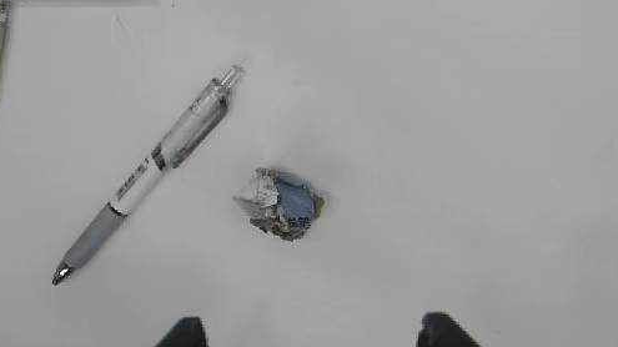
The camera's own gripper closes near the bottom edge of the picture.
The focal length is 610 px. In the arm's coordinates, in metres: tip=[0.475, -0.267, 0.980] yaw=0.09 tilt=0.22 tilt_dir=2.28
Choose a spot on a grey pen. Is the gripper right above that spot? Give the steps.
Grey pen: pixel (204, 115)
Going straight down, the gripper lands at: (349, 160)
Offset right in the image ~ -0.071 m
Offset up in the image ~ 0.022 m
Image right, in the arm's axes = (cos(yaw), sin(yaw)) = (cos(0.09), sin(0.09)) = (0.996, 0.090)
Image up, in the arm's axes = (-sin(yaw), cos(yaw)) = (-0.090, 0.996)
Move = offset right * image right + offset up * image up = -0.071 * (0.996, 0.090) + 0.022 * (-0.090, 0.996) = (-0.073, 0.016) m
Target = tip + move = (0.475, -0.267) + (-0.073, 0.016) = (0.402, -0.251) m
Length of the move = sqrt((-0.073)**2 + 0.016**2) = 0.075 m
Lined up (within 0.02 m)? 0.075 >= 0.02, so no
